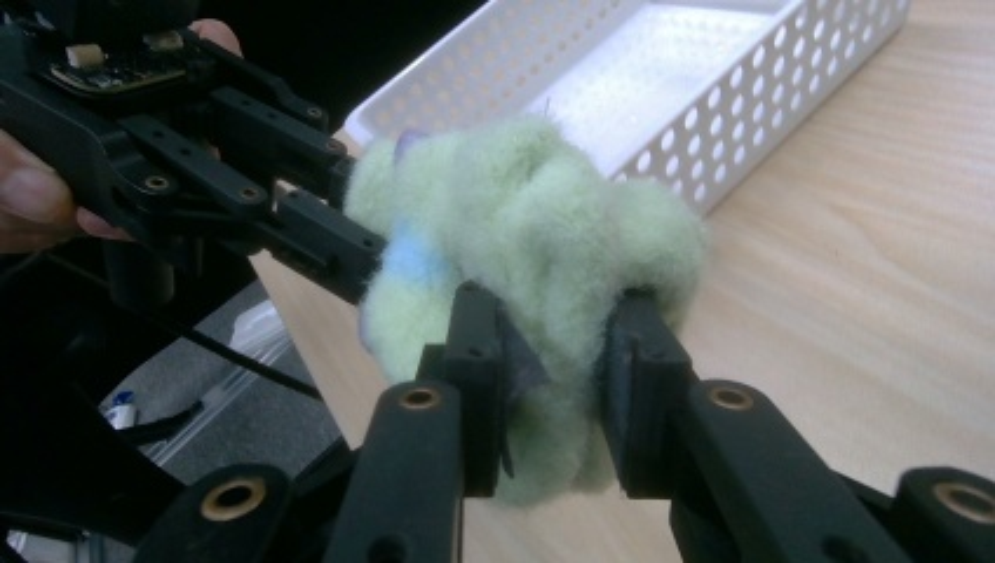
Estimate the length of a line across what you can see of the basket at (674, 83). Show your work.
True size ≈ 27.2 cm
Edges: (357, 107), (813, 107)
Size in pixels = 813 − 357 = 456 px
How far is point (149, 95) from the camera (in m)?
0.15
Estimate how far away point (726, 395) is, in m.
0.07
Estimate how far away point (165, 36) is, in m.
0.17
